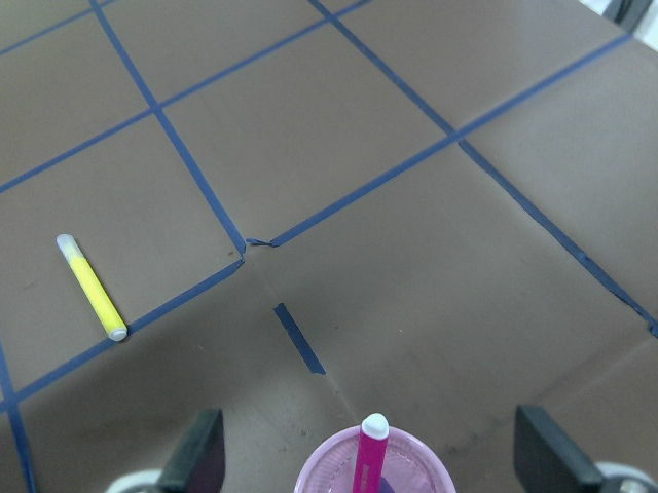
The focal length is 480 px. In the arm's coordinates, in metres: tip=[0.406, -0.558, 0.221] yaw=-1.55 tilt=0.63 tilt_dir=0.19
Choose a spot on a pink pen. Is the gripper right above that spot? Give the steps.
Pink pen: pixel (373, 437)
Where the gripper would land: (381, 459)
Gap right in the image ≈ -0.003 m
Gap up in the image ≈ 0.010 m
Image right, in the arm's axes = (cos(yaw), sin(yaw)) = (cos(-1.55), sin(-1.55)) = (0.021, -1.000)
Image up, in the arm's axes = (-sin(yaw), cos(yaw)) = (1.000, 0.021)
Move = gap right × image right + gap up × image up = -0.003 × (0.021, -1.000) + 0.010 × (1.000, 0.021) = (0.010, 0.003) m
New position = tip + move = (0.406, -0.558) + (0.010, 0.003) = (0.416, -0.555) m
Length of the move = √(0.010² + 0.003²) = 0.010 m
Lined up (within 0.02 m)? 0.010 < 0.02, so yes
